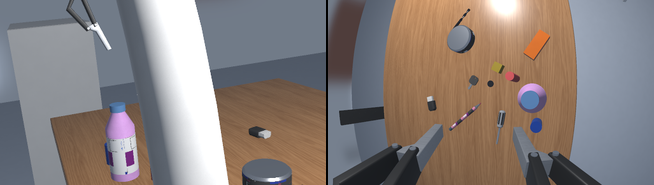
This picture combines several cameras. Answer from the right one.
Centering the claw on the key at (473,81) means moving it 0.037 m to the left and 0.018 m up.
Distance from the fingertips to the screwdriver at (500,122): 0.256 m.
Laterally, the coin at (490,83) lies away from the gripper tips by 0.014 m to the right.
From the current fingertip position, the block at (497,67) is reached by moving 0.033 m to the right, 0.058 m up and 0.257 m forward.
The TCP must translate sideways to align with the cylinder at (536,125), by 0.121 m to the right.
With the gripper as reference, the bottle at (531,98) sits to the right.
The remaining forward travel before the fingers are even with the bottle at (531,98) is 0.097 m.
